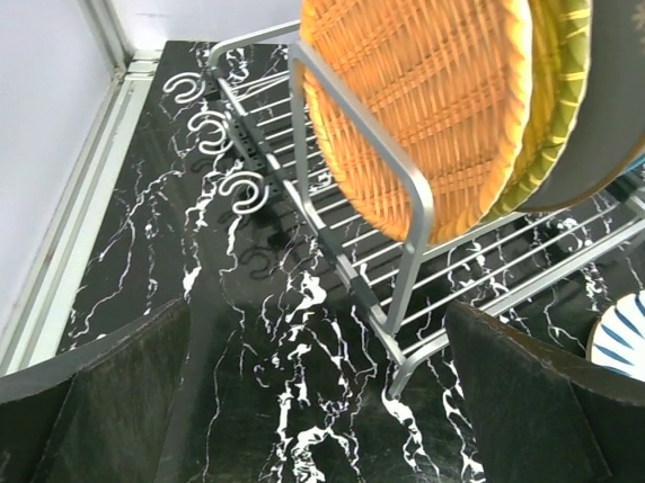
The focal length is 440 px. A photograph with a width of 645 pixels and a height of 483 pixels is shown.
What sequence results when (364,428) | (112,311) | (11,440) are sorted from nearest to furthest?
(11,440), (364,428), (112,311)

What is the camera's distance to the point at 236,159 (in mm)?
538

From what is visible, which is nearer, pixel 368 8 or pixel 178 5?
pixel 368 8

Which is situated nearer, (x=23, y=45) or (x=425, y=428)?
(x=425, y=428)

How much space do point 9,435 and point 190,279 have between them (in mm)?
397

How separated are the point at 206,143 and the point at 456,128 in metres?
0.410

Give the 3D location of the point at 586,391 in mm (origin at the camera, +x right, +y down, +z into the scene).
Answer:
(44, 25, 71)

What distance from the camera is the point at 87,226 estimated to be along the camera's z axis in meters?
0.489

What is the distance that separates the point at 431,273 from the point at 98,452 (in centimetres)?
40.4

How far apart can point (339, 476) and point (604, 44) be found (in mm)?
340

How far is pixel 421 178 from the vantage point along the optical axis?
20.4 cm

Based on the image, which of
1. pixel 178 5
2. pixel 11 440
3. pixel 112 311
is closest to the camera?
pixel 11 440

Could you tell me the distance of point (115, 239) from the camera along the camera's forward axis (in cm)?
47.4

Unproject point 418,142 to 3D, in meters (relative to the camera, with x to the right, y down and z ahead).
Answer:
(0.050, -0.052, 0.230)

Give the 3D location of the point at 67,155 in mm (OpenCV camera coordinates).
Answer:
(-328, -110, 568)

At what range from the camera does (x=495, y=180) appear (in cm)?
17.9

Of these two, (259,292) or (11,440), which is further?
(259,292)

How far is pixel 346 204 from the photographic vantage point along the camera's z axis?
0.498 metres

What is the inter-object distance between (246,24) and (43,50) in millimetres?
265

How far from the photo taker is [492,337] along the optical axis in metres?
0.110

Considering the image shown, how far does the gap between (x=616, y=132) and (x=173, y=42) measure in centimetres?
65.1

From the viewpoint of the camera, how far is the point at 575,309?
0.437 meters

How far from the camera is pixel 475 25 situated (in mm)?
173
